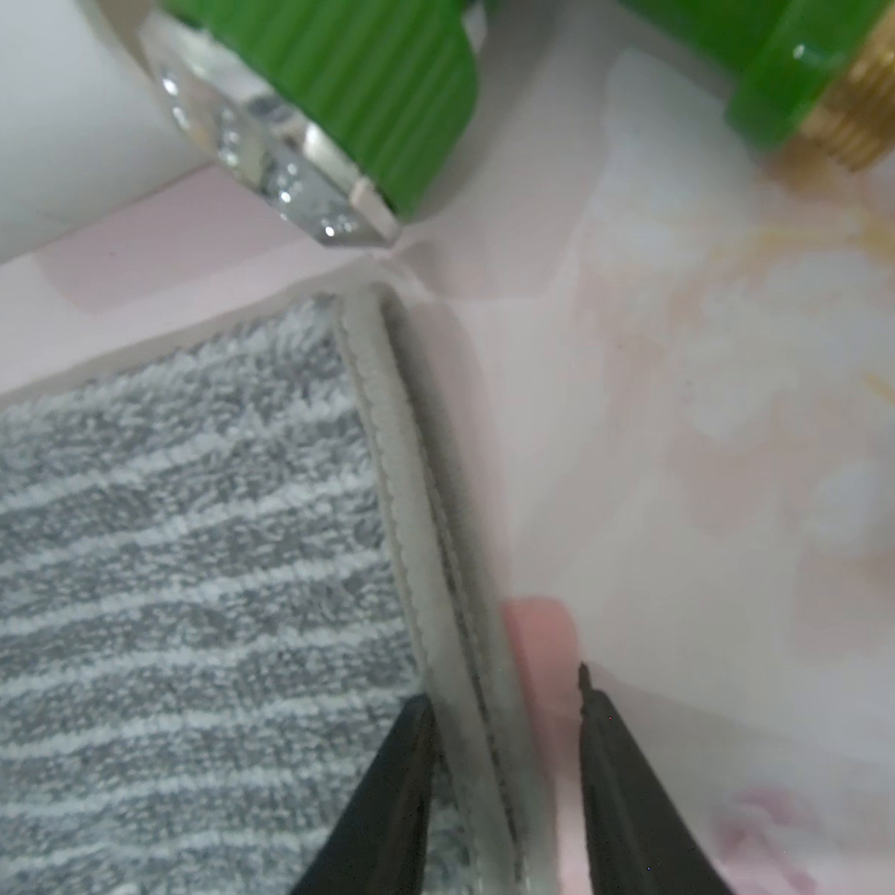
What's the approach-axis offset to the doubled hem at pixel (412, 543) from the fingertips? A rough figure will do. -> about 1 cm
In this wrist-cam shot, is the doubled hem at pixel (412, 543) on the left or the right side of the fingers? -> left
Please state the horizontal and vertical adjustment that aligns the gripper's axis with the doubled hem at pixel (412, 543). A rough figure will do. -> left: 2 cm, then up: 3 cm
